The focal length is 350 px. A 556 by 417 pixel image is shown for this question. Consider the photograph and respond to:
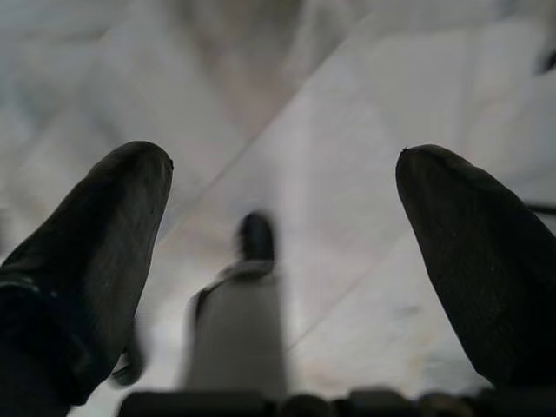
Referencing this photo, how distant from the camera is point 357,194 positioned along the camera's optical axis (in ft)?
2.057

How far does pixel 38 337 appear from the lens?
6.4 centimetres

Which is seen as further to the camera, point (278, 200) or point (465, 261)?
point (278, 200)

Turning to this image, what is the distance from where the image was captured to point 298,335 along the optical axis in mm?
652

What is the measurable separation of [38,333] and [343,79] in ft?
2.025

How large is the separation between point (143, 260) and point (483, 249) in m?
0.073

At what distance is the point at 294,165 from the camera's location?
61.9cm

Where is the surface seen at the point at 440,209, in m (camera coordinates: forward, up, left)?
(0.082, -0.001, -0.037)

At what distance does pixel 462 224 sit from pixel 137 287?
0.239 ft

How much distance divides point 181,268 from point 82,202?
58.9 centimetres

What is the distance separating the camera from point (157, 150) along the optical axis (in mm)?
99

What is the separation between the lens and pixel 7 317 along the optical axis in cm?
6.0

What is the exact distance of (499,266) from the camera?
2.52 inches

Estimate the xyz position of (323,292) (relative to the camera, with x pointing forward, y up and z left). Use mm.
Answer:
(645, -158, -79)

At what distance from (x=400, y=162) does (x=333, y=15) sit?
588mm

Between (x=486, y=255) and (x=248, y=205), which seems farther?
(x=248, y=205)

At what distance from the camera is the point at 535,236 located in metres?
0.063

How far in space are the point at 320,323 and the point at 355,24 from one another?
53.5cm

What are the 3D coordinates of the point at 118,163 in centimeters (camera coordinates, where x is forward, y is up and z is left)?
(8.4, 1.0, 3.9)

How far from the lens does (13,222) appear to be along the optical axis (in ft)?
2.009
